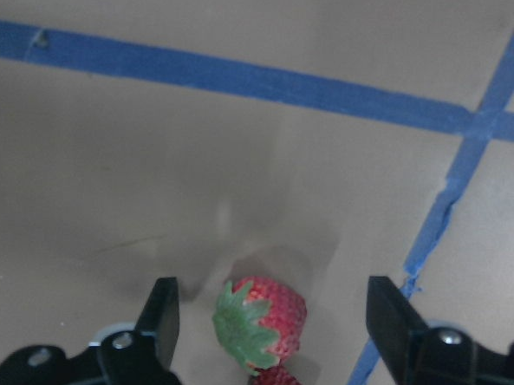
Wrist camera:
What depth would a depth sensor at the camera report for the strawberry at <260, 314>? -> 0.13 meters.
